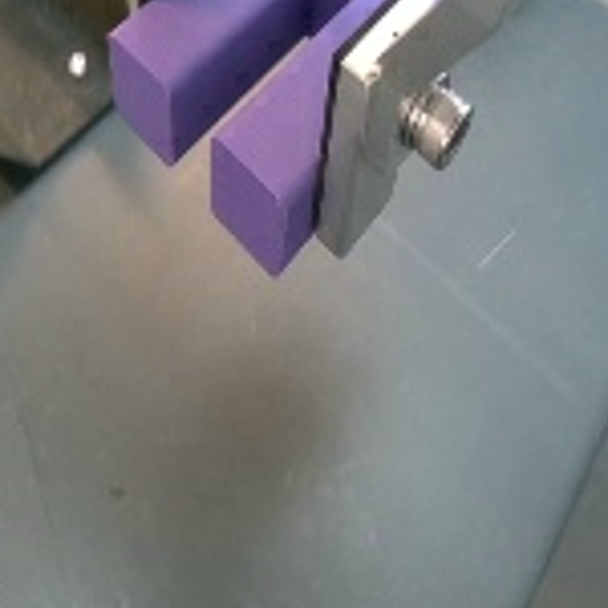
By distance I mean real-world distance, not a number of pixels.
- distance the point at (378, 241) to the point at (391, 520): 100 millimetres
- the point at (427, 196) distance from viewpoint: 325 millimetres
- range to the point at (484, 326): 297 millimetres
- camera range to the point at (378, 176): 125 millimetres
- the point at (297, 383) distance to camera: 272 millimetres
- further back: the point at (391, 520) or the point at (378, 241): The point at (378, 241)
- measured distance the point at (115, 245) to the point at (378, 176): 191 millimetres
